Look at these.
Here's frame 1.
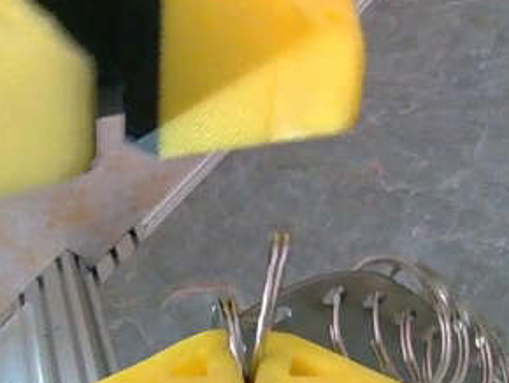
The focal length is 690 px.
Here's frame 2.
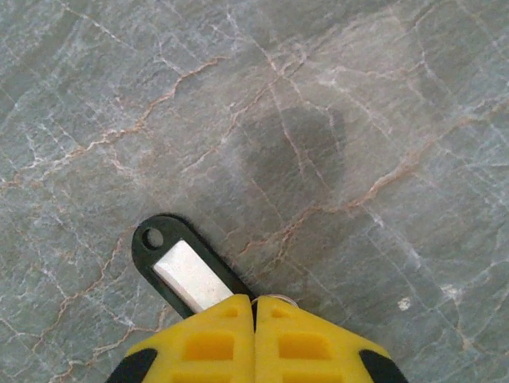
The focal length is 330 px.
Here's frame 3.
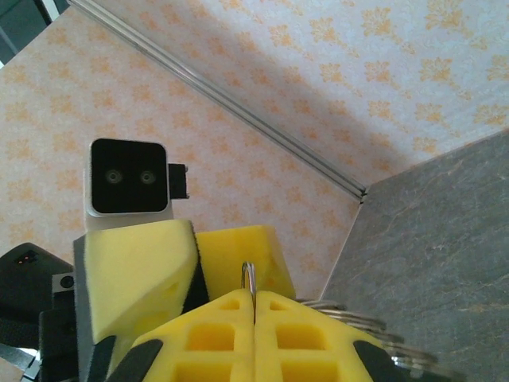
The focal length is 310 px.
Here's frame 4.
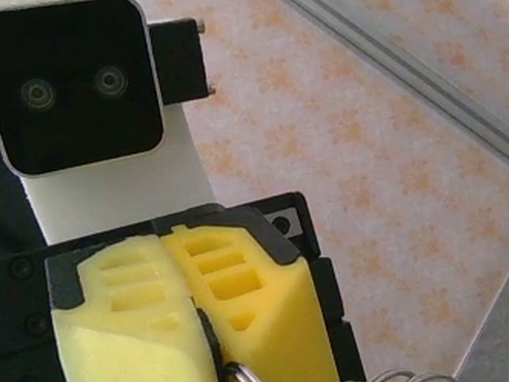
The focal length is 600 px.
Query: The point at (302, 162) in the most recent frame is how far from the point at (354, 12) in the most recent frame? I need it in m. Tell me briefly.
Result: Roughly 0.221 metres in a straight line.
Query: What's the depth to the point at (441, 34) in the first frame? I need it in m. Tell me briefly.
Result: I'd estimate 0.577 metres.
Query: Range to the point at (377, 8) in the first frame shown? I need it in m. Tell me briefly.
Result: The camera is 0.658 metres from the point at (377, 8) in the first frame shown.
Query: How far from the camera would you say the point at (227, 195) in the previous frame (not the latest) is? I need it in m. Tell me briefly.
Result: Looks like 0.821 metres.
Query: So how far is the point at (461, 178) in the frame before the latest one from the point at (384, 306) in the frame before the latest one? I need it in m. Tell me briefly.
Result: 0.264 metres or so.
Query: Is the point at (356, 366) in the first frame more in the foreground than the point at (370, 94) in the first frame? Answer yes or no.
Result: Yes
